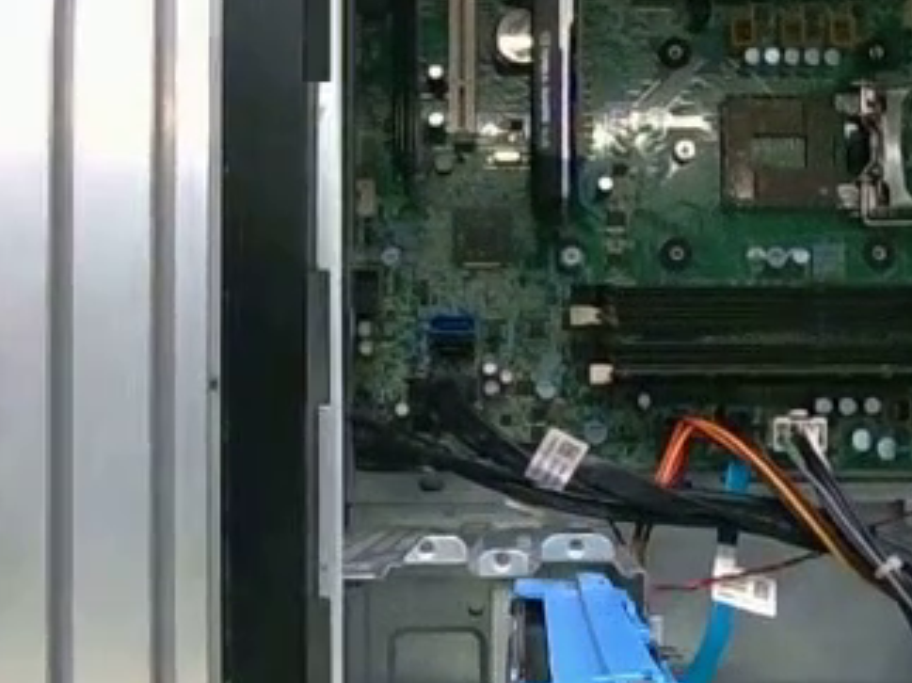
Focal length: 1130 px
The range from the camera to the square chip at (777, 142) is 41 cm.
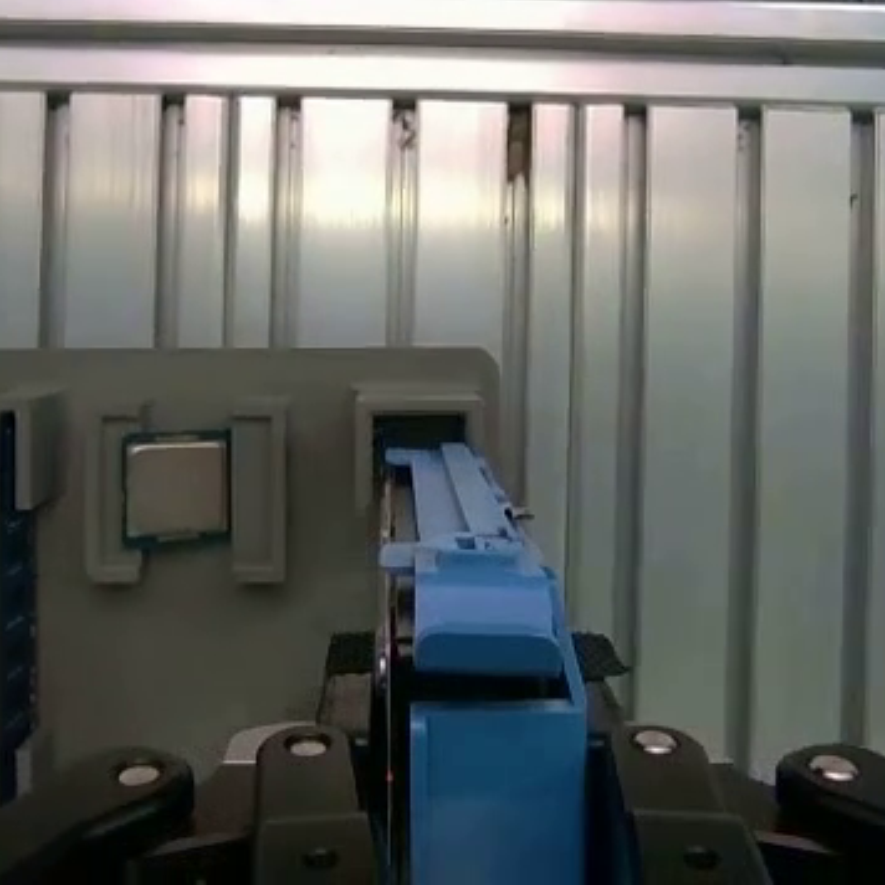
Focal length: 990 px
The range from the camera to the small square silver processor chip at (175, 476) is 32 cm.
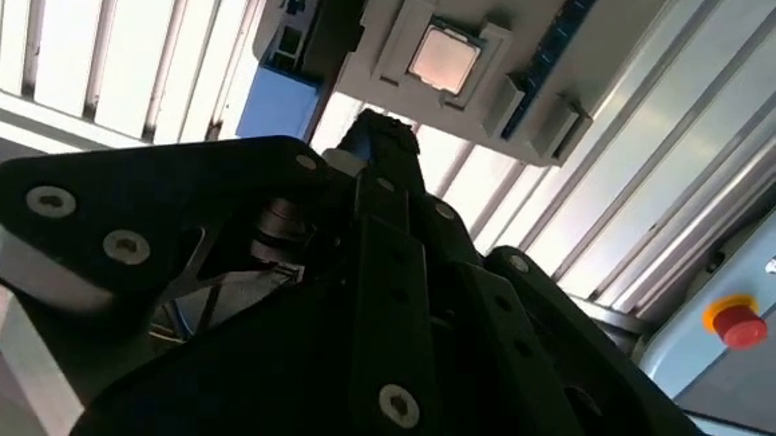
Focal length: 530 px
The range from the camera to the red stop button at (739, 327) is 36 cm.
